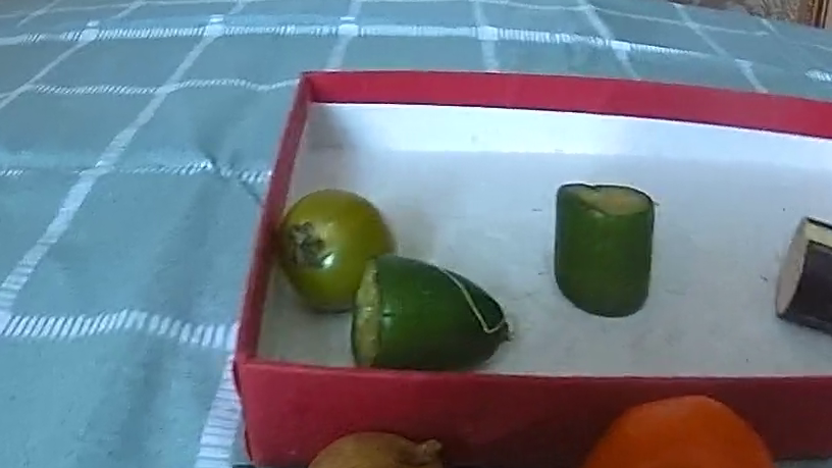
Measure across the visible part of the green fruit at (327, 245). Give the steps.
Real size ≈ 3.3 cm
Opposite edges: (295, 290), (363, 197)
Size in the image = sqrt((363 - 295)^2 + (290 - 197)^2) = 115 px
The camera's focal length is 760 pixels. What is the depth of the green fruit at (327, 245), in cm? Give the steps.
Depth = focal length * real size / size in the image = 760 * 3.3 / 115 = 21.8 cm
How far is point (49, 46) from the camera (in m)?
0.468
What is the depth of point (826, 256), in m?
0.203
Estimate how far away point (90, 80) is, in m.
0.406
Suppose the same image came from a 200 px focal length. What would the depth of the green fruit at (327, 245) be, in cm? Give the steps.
Depth = focal length * real size / size in the image = 200 * 3.3 / 115 = 5.7 cm
